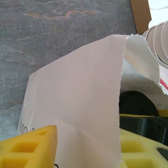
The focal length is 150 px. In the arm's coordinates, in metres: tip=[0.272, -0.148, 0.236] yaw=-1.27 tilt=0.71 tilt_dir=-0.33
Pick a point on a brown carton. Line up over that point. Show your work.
Brown carton: at (139, 3)
Going straight down, the gripper lands at: (76, 131)
Error right in the picture: about 0.278 m
Error up in the picture: about 0.253 m
Picture right, in the arm's axes = (cos(yaw), sin(yaw)) = (cos(-1.27), sin(-1.27)) = (0.296, -0.955)
Picture up, in the arm's axes = (-sin(yaw), cos(yaw)) = (0.955, 0.296)
Move = error right * picture right + error up * picture up = 0.278 * (0.296, -0.955) + 0.253 * (0.955, 0.296) = (0.324, -0.191) m
Goal = tip + move = (0.272, -0.148) + (0.324, -0.191) = (0.596, -0.339) m
Length of the move = sqrt(0.324^2 + (-0.191)^2) = 0.376 m
Lined up to begin with (within 0.02 m)? 0.376 >= 0.02, so no
